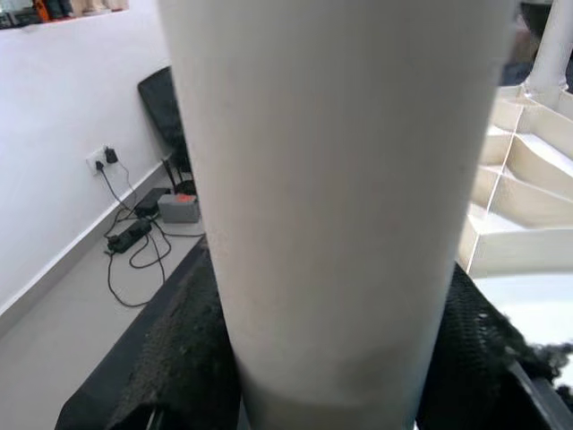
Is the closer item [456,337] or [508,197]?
[456,337]

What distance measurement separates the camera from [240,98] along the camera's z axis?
5.0 cm

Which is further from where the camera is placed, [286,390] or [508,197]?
[508,197]

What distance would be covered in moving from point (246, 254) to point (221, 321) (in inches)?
0.59

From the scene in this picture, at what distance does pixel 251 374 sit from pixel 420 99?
0.050 meters

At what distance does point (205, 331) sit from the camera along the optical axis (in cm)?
6.1

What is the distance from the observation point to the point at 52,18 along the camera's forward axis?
1164mm

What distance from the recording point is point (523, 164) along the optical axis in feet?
1.274

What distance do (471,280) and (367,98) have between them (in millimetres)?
44

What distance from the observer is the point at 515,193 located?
325mm

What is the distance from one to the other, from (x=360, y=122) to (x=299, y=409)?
4.7 cm

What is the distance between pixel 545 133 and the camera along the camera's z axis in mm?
454

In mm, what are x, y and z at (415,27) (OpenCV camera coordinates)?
(15, -22, 43)

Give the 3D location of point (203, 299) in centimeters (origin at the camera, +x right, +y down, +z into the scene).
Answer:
(-1.6, 1.5, 6.5)

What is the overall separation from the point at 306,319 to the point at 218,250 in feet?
0.056

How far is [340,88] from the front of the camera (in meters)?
0.047

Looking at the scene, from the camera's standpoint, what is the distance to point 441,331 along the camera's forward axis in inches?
2.48

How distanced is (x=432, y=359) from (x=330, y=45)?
0.054 m

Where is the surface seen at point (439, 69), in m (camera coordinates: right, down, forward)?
(0.019, -0.018, 0.046)

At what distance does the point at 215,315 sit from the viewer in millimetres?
63
